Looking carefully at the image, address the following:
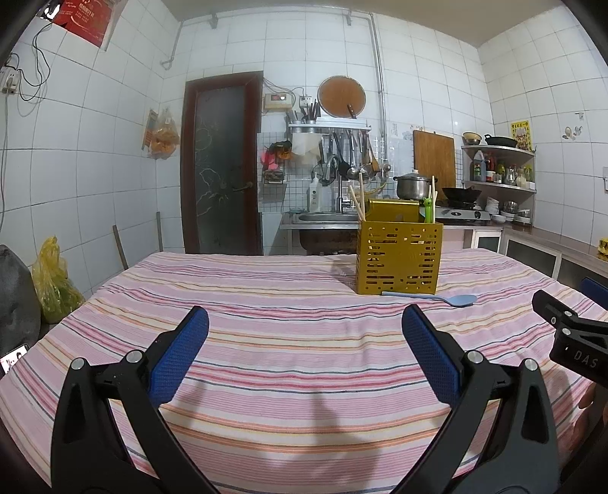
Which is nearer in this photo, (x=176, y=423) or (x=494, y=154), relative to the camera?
(x=176, y=423)

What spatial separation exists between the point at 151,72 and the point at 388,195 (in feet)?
7.114

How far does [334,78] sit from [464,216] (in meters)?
1.371

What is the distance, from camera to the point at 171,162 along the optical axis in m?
1.575

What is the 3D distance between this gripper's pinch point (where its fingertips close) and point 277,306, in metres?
0.232

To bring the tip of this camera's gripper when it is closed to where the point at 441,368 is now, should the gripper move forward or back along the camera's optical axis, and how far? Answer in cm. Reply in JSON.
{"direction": "back", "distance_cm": 6.7}

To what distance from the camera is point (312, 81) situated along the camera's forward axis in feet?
4.904

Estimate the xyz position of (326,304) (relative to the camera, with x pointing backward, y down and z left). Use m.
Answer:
(-0.354, 0.097, -0.034)

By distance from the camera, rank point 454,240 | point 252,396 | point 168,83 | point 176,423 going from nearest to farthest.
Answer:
point 176,423, point 252,396, point 454,240, point 168,83

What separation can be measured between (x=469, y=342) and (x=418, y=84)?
2.129 m

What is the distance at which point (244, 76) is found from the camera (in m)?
1.457

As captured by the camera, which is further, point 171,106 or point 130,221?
point 171,106

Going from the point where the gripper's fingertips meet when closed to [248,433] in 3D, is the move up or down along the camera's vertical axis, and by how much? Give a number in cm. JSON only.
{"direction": "down", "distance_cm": 12.0}

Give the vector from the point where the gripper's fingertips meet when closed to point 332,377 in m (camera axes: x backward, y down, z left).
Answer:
(-0.077, 0.101, -0.029)

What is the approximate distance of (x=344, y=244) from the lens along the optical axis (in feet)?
4.159

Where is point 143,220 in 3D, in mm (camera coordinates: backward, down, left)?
(-1446, -162, 1200)

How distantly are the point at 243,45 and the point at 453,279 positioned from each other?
6.945 feet

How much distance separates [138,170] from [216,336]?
65.23 inches

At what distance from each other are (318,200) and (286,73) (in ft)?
3.433

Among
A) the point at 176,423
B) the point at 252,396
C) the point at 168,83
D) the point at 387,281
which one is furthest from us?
the point at 168,83

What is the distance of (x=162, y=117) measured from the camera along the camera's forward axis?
4.668 feet

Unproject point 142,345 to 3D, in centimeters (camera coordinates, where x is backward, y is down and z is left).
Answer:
(-22.2, 12.9, 20.3)

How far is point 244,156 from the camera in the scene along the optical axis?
1617 millimetres

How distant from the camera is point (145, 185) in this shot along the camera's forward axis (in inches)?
57.24

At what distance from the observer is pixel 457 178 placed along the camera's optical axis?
1.712 metres

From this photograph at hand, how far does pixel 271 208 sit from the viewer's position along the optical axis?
66.89 inches

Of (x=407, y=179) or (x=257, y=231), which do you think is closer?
(x=407, y=179)
